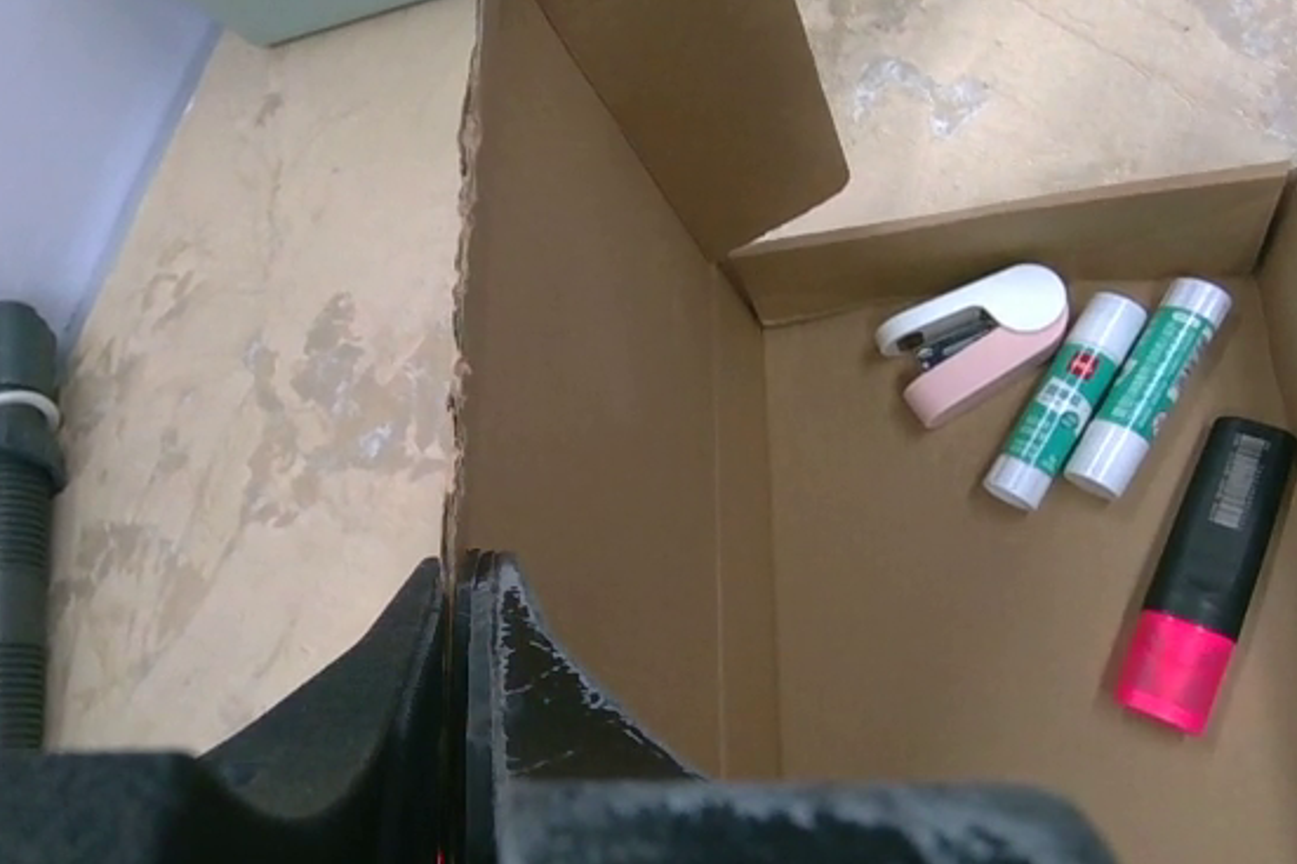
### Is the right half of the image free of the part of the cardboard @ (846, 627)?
no

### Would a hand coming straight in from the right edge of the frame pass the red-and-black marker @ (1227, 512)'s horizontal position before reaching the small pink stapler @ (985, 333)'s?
yes

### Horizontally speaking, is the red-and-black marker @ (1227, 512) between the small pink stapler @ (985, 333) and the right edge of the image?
yes

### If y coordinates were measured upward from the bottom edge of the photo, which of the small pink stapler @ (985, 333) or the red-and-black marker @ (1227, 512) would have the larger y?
the small pink stapler

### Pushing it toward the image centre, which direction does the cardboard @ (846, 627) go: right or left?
left

